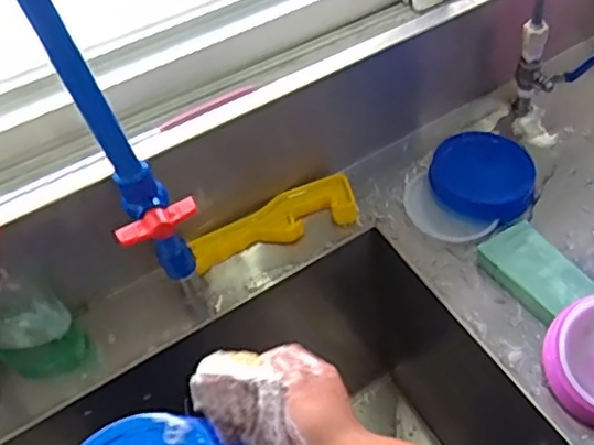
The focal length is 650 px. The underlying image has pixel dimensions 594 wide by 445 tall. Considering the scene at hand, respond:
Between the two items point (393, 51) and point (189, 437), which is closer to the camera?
point (189, 437)

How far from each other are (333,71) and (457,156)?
0.554 feet

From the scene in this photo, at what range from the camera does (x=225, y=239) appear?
71.9 cm

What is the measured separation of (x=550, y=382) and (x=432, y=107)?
1.236 feet

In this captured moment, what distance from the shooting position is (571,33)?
89.4 cm

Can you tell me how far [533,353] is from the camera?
59.7 cm

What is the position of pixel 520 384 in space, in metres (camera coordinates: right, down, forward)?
(0.210, 0.154, 0.588)

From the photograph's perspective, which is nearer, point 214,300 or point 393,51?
point 214,300

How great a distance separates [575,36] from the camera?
894mm

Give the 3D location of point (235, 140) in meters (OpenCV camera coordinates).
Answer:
(-0.060, -0.086, 0.710)

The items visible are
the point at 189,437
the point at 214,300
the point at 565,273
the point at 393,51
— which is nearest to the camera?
the point at 189,437

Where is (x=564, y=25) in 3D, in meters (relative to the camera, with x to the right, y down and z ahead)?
(0.387, -0.288, 0.889)

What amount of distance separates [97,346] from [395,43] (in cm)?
44.7

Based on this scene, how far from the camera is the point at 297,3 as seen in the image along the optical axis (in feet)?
2.513

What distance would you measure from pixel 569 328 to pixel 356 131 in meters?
0.346

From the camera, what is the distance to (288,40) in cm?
78.3

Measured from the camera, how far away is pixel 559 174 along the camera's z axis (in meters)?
0.717

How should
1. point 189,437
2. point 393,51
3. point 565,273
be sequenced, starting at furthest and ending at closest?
1. point 393,51
2. point 565,273
3. point 189,437

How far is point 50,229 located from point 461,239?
394 mm

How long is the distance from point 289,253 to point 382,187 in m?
0.130

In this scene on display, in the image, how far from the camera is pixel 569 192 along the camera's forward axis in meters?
0.709

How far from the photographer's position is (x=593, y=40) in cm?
87.9

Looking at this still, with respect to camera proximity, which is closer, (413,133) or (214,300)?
(214,300)
